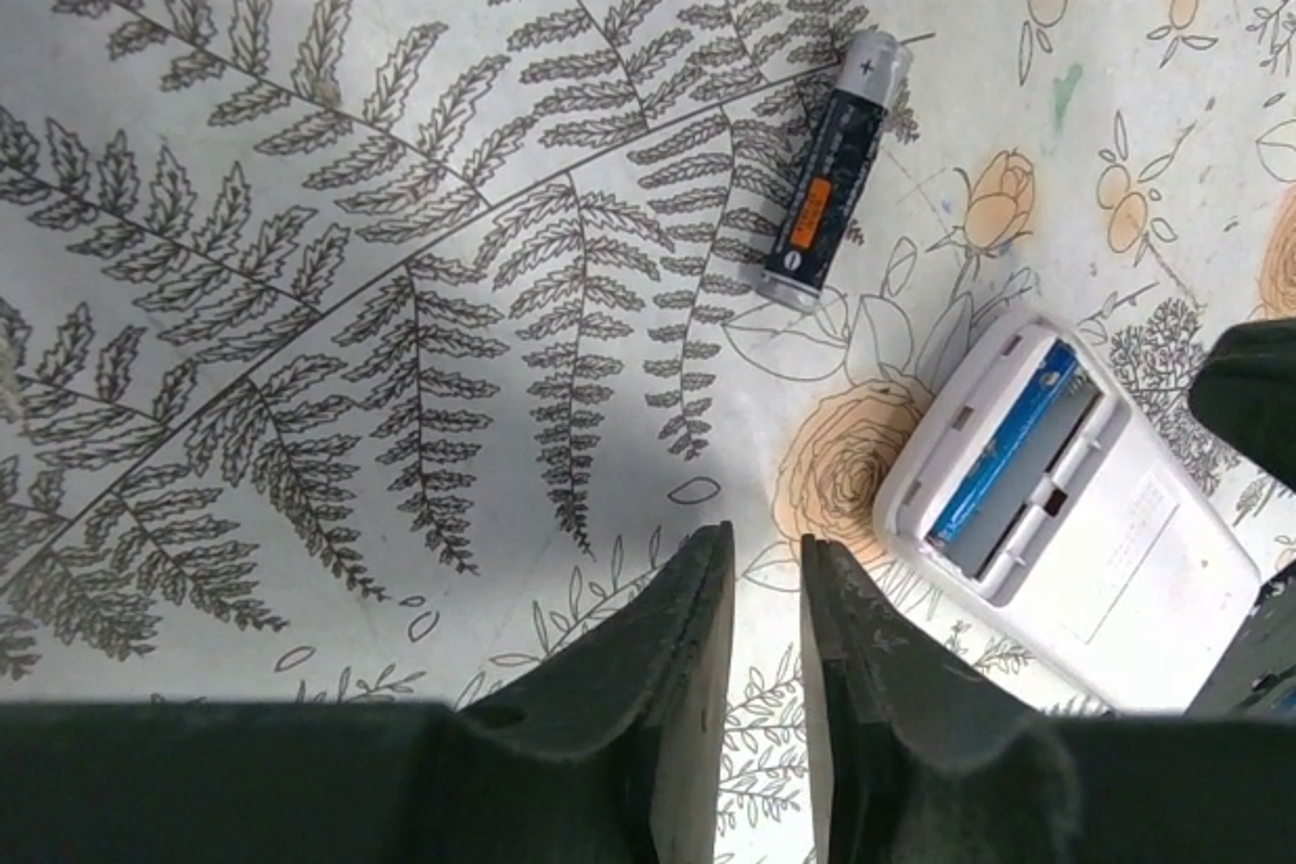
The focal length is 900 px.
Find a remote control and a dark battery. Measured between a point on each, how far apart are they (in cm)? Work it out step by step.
Remote control: pixel (1091, 553), depth ~ 18.8 cm
Dark battery: pixel (836, 164), depth ~ 13.3 cm
Offset in the image plane ~ 8.6 cm
Depth offset = 18.8 - 13.3 = 5.5 cm
Total distance = sqrt(offset in the image plane**2 + depth offset**2) = sqrt(8.6**2 + 5.5**2) = 10.2 cm
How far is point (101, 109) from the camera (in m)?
0.09
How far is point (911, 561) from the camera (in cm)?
16.8
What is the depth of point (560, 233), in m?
0.12
